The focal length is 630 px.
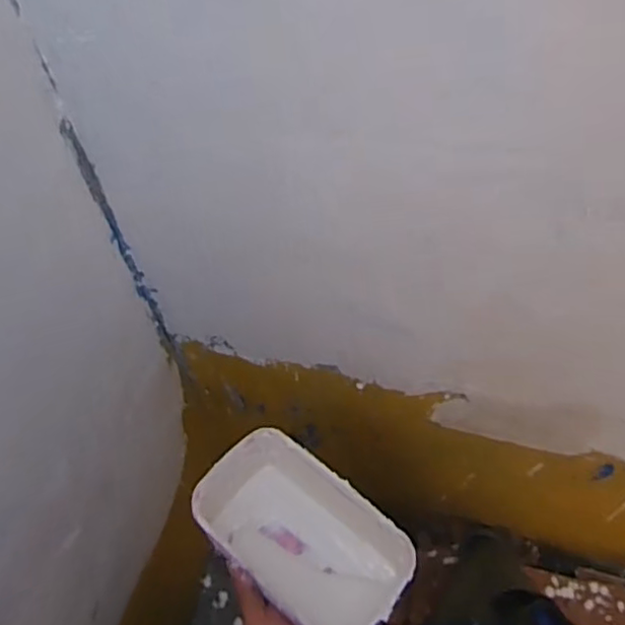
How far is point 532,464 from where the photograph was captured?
44.41 inches

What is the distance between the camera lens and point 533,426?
966 mm

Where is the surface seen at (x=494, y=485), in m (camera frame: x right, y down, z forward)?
(0.353, 0.335, 1.233)

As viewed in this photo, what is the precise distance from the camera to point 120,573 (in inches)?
38.52

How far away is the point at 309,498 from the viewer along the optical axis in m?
0.631

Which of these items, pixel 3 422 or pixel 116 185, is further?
pixel 116 185

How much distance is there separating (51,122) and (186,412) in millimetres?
647

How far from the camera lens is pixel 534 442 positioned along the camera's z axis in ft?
3.308

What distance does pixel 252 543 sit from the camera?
0.598 meters

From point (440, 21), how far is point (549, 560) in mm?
1558

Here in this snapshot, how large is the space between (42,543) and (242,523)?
266mm

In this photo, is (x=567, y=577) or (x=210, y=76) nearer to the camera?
(x=210, y=76)

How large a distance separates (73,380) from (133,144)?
272mm

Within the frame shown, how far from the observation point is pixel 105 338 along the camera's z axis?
2.534 feet

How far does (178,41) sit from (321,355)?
0.518 meters

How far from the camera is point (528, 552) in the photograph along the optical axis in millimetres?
1507

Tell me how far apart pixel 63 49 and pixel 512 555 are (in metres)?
1.368

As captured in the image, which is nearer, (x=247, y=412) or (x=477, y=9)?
(x=477, y=9)

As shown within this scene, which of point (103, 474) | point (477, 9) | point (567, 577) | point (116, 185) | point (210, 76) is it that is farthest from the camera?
point (567, 577)

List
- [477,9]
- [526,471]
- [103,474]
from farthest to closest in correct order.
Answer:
[526,471] > [103,474] > [477,9]

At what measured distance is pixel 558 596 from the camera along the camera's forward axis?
4.795 ft

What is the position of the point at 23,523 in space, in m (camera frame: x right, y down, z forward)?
(-0.304, 0.222, 0.670)

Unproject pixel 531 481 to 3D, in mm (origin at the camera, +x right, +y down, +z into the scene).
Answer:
(407, 314, 1184)
